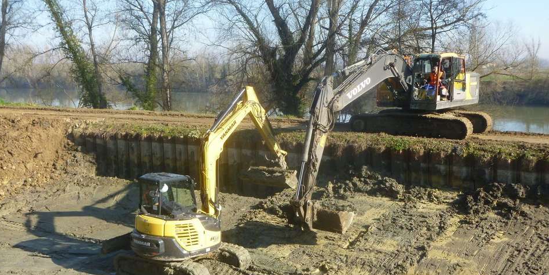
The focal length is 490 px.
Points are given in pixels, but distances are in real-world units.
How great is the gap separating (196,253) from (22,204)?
790 centimetres

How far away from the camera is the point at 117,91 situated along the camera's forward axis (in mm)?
33802

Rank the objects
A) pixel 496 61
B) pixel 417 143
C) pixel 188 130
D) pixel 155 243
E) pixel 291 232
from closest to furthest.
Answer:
pixel 155 243
pixel 291 232
pixel 417 143
pixel 188 130
pixel 496 61

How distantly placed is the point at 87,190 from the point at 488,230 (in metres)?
10.9

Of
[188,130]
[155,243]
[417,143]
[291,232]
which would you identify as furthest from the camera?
[188,130]

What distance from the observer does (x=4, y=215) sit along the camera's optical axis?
1274 cm

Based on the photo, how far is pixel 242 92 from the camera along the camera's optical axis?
977 centimetres

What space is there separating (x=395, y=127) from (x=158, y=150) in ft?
25.0

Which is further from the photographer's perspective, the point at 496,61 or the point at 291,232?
the point at 496,61

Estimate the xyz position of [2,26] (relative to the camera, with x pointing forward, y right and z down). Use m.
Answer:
(36.71, -20.57, -8.36)

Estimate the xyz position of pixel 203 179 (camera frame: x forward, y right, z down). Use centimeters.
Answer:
(860, -125, 73)

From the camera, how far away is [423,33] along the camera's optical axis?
76.6ft

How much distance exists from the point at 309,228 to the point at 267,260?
96 centimetres

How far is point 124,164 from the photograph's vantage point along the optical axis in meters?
16.5

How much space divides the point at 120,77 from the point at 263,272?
82.8 ft

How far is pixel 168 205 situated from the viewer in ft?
26.8

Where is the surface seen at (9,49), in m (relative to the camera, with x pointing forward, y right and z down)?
(37.35, -20.34, -6.72)

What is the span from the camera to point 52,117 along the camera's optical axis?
60.6 ft

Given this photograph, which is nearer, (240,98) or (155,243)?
(155,243)

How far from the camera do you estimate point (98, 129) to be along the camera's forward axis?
1707 centimetres

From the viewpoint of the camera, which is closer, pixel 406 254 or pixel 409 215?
pixel 406 254

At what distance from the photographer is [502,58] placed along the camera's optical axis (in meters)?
26.3

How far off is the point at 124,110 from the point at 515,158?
17.6m
